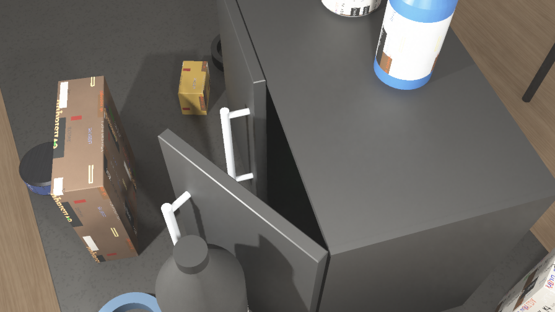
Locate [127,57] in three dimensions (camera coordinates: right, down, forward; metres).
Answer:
(-0.287, -0.188, 1.016)

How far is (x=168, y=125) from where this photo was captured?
0.92 m

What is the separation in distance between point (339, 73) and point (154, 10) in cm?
64.5

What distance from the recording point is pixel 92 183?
2.044 ft

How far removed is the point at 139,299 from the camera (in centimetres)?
72.5

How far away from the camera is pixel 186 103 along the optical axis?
914 mm

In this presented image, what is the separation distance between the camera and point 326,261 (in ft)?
1.56

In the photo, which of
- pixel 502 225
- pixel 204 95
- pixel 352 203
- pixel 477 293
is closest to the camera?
pixel 352 203

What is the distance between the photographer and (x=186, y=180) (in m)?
0.56

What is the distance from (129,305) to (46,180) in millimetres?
244

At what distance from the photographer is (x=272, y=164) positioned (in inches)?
34.34

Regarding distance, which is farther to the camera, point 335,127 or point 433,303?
point 433,303

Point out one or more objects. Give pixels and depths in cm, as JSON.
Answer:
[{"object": "box", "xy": [194, 88], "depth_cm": 89.8}]

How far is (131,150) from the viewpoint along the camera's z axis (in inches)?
33.85

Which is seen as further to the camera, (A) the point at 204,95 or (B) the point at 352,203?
(A) the point at 204,95

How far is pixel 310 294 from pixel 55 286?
426 millimetres

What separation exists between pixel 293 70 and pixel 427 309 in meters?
0.37

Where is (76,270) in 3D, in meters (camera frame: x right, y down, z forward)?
(-0.293, 0.167, 0.772)
